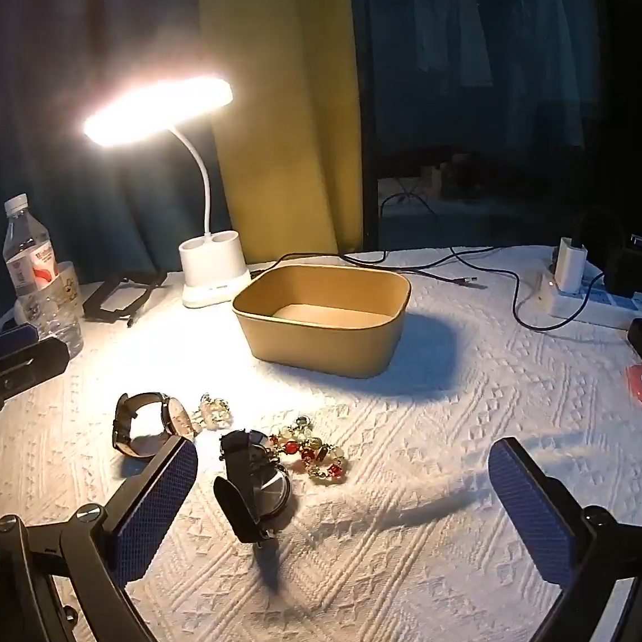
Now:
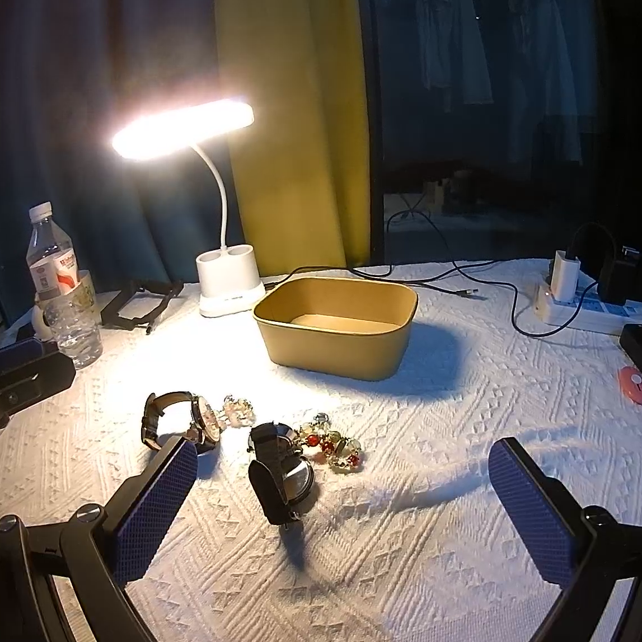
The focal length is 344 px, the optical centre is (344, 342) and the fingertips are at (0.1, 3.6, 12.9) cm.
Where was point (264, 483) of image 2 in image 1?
[230, 500]
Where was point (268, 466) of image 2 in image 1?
[234, 482]
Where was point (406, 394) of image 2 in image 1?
[396, 394]
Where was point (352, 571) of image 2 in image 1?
[330, 596]
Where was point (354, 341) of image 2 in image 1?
[340, 335]
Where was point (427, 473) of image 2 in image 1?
[416, 487]
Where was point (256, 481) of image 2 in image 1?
[221, 498]
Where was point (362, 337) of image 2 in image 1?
[349, 331]
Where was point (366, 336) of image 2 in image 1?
[353, 330]
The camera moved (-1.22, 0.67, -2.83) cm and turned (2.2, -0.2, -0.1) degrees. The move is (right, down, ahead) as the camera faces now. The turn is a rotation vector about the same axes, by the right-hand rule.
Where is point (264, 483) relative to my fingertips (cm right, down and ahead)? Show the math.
Same point in image 1: (230, 500)
Lens distortion: too large to triangulate
Depth ≈ 18.7 cm
Right of the camera ≈ -4.7 cm
Down from the camera ≈ 8.3 cm
Offset = (right, down, depth) - fingertips = (-4.7, 8.3, 18.7) - (0.1, 3.6, 12.9) = (-4.8, 4.7, 5.8) cm
Is that point where the fingertips would close? no
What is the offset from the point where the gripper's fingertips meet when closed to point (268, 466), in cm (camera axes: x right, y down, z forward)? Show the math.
Same point in image 1: (234, 482)
Lens distortion: too large to triangulate
Depth ≈ 19.7 cm
Right of the camera ≈ -4.6 cm
Down from the camera ≈ 7.6 cm
Offset = (right, down, depth) - fingertips = (-4.6, 7.6, 19.7) - (0.1, 3.6, 12.9) = (-4.7, 4.0, 6.8) cm
Is that point where the fingertips would close? no
